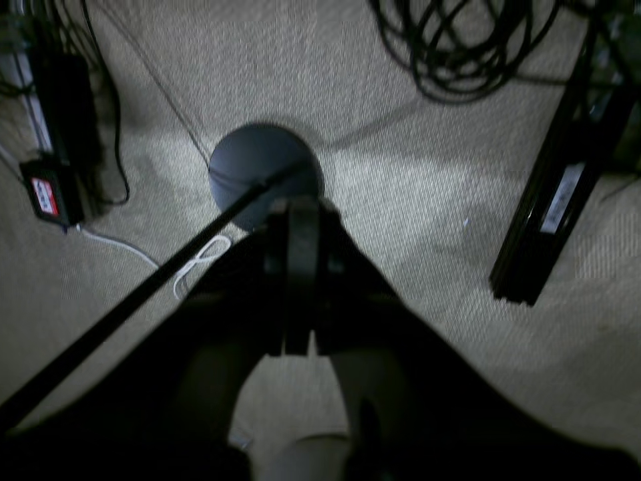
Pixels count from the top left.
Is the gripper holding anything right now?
Nothing that I can see
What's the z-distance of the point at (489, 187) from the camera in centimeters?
23.6cm
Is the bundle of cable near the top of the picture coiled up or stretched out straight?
It is loosely coiled up in loops.
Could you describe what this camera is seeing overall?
The view looks down on a dim, textured grey-brown surface that resembles carpet, with the dark gripper reaching in from the bottom. A dark round disc with a thin black pole crossing it sits beyond the gripper. Cables and dark equipment lie around the left side and the upper right.
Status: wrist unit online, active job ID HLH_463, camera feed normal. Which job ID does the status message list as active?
HLH_463
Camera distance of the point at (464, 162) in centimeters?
23.3cm
